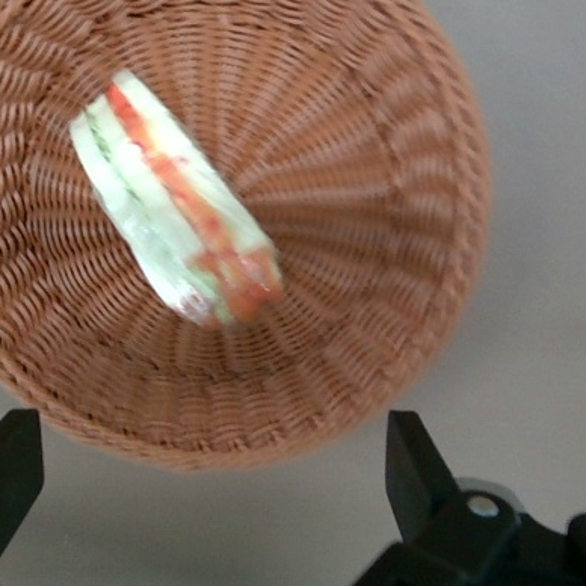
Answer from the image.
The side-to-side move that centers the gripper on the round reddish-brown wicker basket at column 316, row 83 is 0.044 m right.
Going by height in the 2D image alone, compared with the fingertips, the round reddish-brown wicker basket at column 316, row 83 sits higher.
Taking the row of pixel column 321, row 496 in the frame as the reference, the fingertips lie above it.
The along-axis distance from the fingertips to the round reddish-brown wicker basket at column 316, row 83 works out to 0.188 m.
